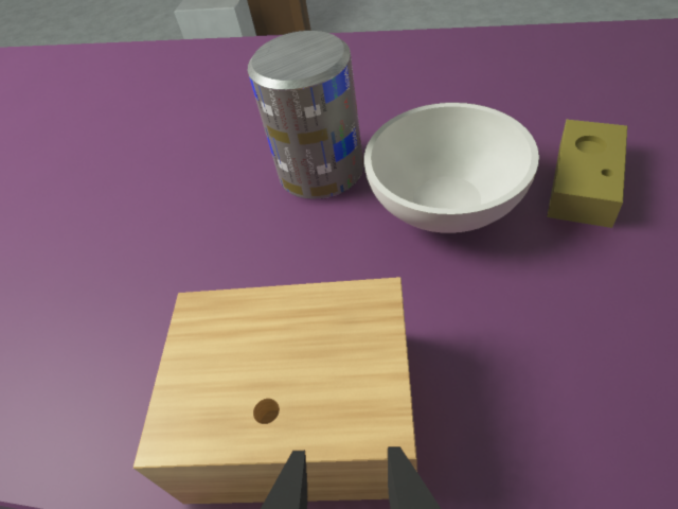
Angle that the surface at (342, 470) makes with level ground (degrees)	90
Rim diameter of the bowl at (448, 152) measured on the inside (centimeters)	11.1
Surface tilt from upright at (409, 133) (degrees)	19
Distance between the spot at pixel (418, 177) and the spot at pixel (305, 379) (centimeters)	21.8
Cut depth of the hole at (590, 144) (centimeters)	0.5
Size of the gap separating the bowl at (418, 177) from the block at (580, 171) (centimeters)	1.9
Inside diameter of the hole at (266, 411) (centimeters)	1.3
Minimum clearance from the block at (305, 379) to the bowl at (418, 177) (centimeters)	6.3
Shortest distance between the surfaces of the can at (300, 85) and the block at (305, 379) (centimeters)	12.9
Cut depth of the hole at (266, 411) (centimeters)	1.4
